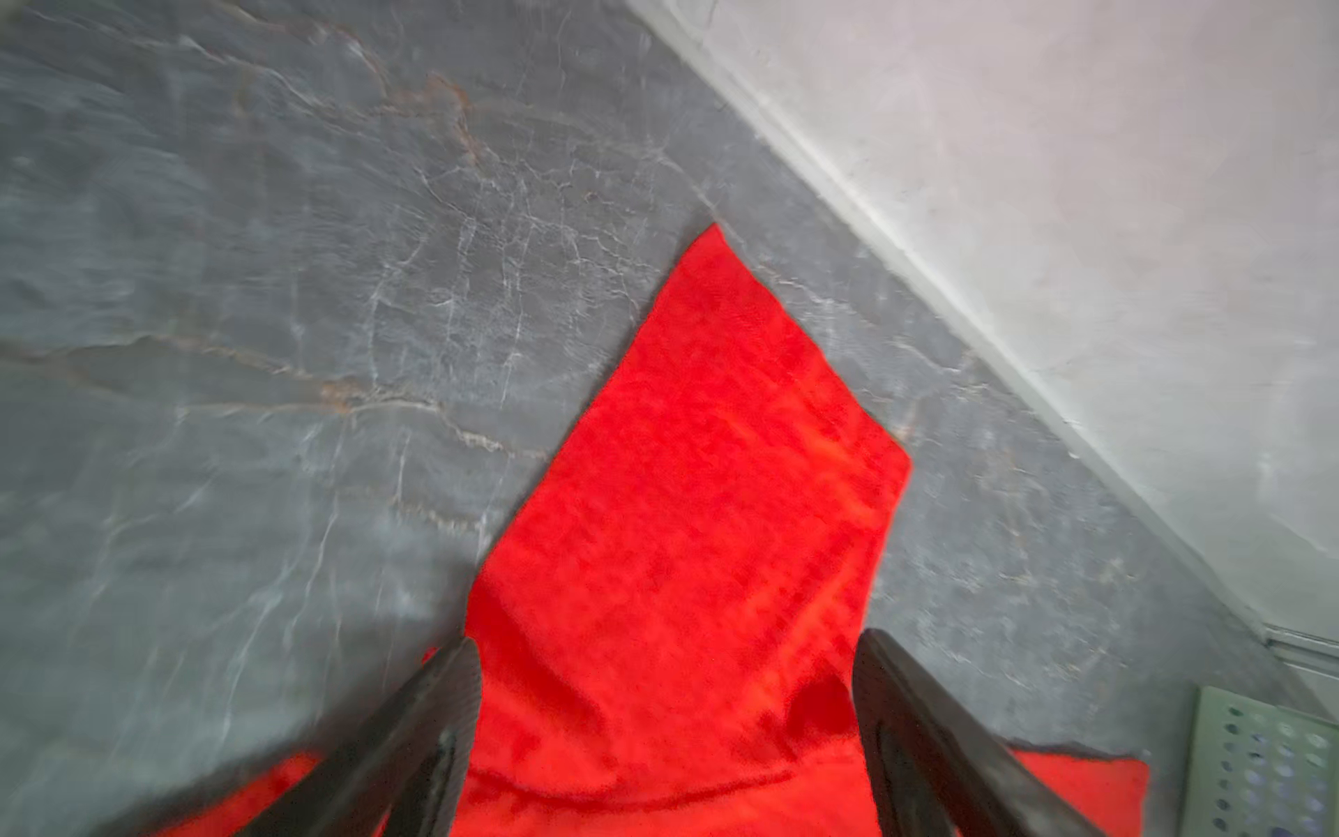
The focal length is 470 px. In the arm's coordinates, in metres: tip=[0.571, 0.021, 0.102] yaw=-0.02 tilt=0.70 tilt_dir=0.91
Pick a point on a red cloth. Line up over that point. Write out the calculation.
Red cloth: pixel (667, 600)
Going straight down, the gripper lands at: (557, 571)
Error right in the picture ≈ 0.045 m
Error up in the picture ≈ -0.016 m
Picture right, in the arm's axes = (cos(yaw), sin(yaw)) = (cos(-0.02), sin(-0.02)) = (1.000, -0.020)
Picture up, in the arm's axes = (-sin(yaw), cos(yaw)) = (0.020, 1.000)
Move = error right × picture right + error up × picture up = 0.045 × (1.000, -0.020) + (-0.016) × (0.020, 1.000) = (0.045, -0.017) m
Goal = tip + move = (0.571, 0.021) + (0.045, -0.017) = (0.616, 0.004) m
Length of the move = √(0.045² + (-0.017)²) = 0.048 m
Lined up before moving (within 0.02 m)? 0.048 ≥ 0.02, so no
